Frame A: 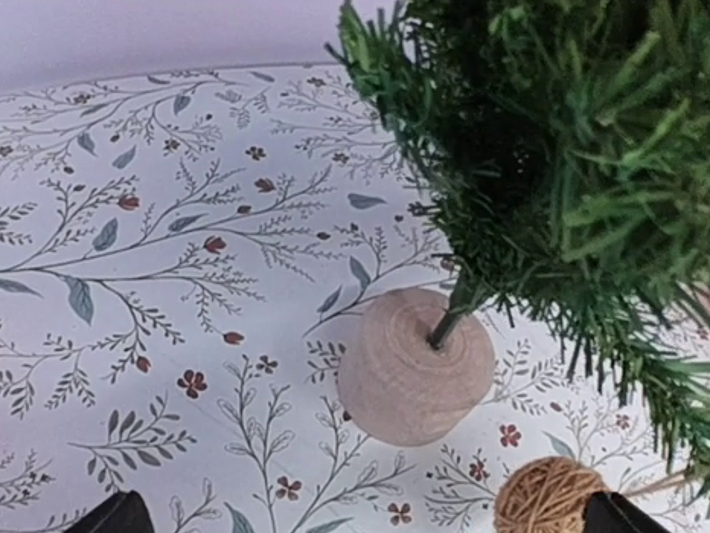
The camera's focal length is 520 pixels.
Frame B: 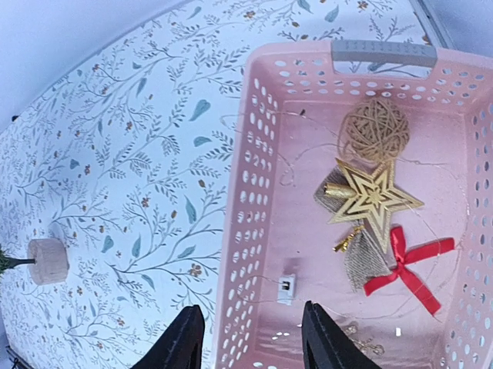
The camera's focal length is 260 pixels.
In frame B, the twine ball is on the right.
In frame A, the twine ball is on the right.
